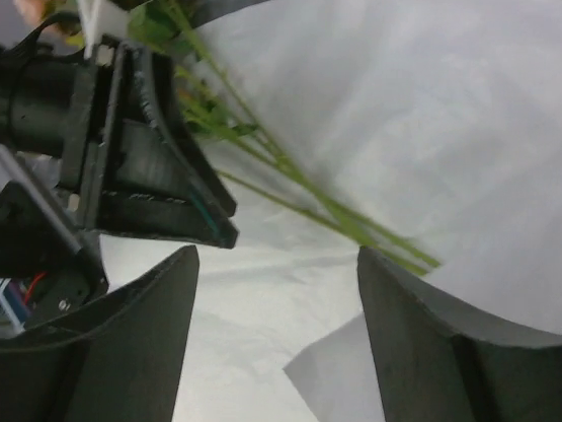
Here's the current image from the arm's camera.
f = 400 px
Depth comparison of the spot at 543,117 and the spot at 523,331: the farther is the spot at 543,117.
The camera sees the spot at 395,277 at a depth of 10.8cm.
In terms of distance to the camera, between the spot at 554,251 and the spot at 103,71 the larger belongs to the spot at 554,251.
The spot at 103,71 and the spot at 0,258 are 30.0cm apart.
